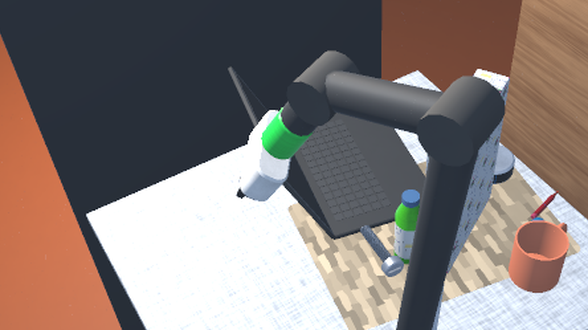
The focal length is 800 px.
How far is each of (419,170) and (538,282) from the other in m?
0.340

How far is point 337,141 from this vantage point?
1.637m

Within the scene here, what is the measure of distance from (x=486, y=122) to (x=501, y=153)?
0.805m

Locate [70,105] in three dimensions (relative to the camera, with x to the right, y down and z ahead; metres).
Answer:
(-0.443, -0.118, 1.588)

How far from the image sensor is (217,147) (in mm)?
1863

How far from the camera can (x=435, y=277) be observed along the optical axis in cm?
96.1

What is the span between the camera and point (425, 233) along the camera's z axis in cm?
90.6

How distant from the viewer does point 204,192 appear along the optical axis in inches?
62.10

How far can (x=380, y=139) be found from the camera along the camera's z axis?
5.354 ft

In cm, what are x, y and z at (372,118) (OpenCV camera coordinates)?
(8.6, -5.0, 87.4)

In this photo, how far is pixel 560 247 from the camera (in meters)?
1.350

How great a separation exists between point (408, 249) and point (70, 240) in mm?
1536

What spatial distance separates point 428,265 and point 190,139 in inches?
37.93

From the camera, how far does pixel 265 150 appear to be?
40.95 inches

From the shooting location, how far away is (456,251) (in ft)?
4.565

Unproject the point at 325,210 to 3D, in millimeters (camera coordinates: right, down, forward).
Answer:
(59, 86, 1506)
